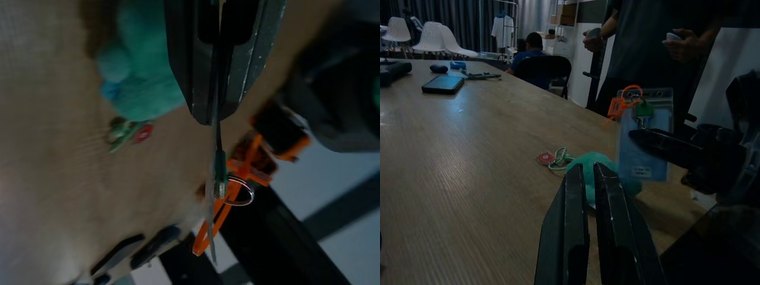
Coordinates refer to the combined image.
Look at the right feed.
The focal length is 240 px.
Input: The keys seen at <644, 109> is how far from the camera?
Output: 28.4 centimetres
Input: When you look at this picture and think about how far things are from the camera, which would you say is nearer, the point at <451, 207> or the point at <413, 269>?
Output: the point at <413, 269>
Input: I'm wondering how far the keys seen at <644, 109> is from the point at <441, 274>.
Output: 25.9 centimetres
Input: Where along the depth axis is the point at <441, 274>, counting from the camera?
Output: 19.0 centimetres
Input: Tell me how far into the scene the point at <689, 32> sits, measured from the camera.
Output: 90.5 centimetres
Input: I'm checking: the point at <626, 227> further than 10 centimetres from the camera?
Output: nope
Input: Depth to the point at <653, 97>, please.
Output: 28.7 centimetres
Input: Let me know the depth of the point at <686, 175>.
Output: 25.2 centimetres
